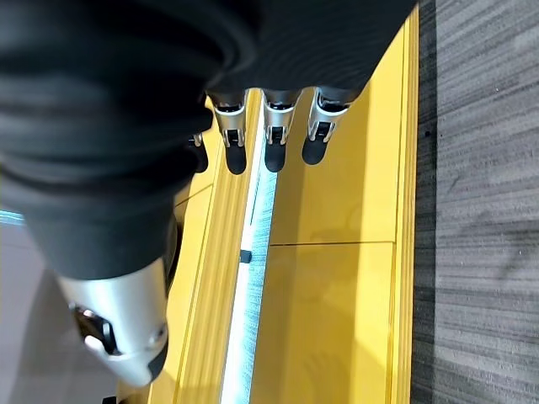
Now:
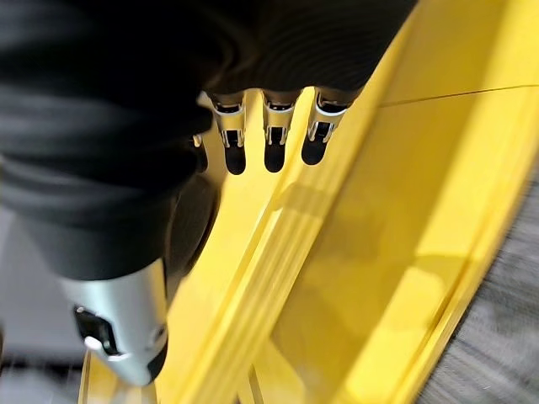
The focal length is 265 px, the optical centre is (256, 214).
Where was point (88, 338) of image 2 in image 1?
on the gripper
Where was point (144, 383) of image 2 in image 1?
on the gripper
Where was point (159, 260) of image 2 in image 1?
on the gripper
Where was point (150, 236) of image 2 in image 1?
on the gripper
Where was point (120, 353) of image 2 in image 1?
on the gripper
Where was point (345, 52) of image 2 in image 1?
on the gripper
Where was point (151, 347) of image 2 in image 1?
on the gripper
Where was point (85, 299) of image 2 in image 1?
on the gripper
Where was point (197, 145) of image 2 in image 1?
on the gripper
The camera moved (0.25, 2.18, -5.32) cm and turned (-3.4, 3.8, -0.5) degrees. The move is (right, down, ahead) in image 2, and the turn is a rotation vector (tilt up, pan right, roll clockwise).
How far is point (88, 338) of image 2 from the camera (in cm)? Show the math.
In image 1: it moves with the camera, so can't triangulate
Depth by eye ≈ 7.3 cm
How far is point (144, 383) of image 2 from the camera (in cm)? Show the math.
In image 1: it moves with the camera, so can't triangulate
Depth by eye ≈ 8.8 cm
